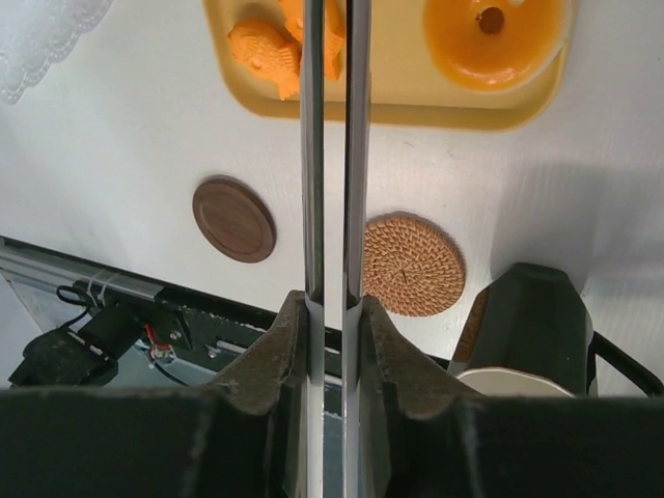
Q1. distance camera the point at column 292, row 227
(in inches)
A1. 15.5 in

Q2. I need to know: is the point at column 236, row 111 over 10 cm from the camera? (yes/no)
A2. yes

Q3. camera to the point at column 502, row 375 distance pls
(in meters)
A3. 0.228 m

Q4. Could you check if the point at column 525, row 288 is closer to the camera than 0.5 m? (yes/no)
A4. yes

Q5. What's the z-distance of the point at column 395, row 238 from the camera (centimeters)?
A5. 34.5 cm

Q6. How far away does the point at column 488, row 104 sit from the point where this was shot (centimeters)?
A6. 26.0 cm

